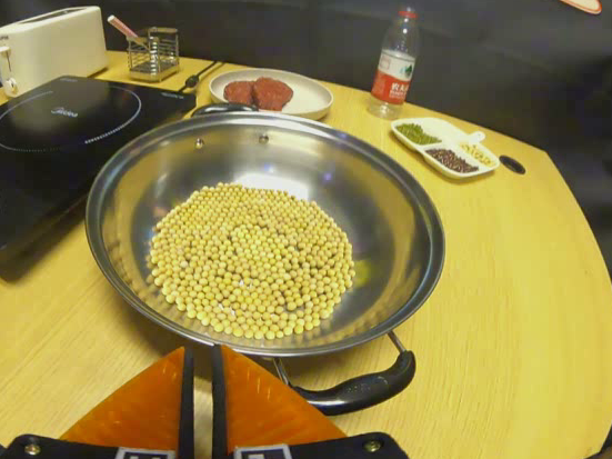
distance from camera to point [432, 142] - 53.8 cm
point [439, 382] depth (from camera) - 24.3 cm
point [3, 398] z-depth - 14.2 cm
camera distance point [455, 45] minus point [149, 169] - 30.2 cm
